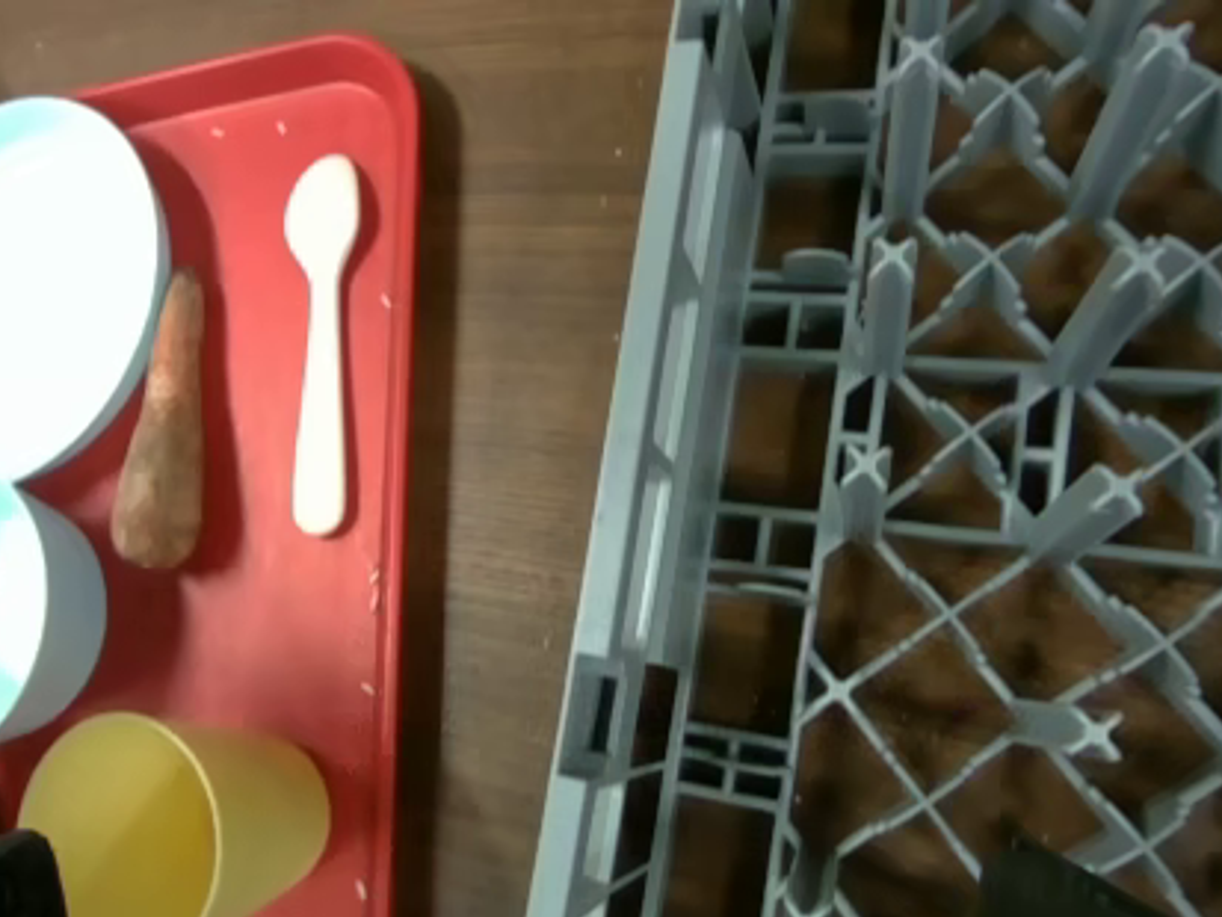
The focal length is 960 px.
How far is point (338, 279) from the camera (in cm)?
38.6
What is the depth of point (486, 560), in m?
0.351
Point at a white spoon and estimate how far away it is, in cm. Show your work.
Position in the image: (326, 202)
Endpoints: (306, 530), (325, 158)
Apparent size = sqrt((325 - 306)**2 + (530 - 158)**2) = 372 px
Real size ~ 15.5 cm
Distance = focal length * real size / apparent size = 960 * 15.5 / 372 = 40.0 cm
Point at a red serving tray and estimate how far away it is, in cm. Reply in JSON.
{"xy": [252, 637], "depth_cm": 37.5}
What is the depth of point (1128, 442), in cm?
27.2
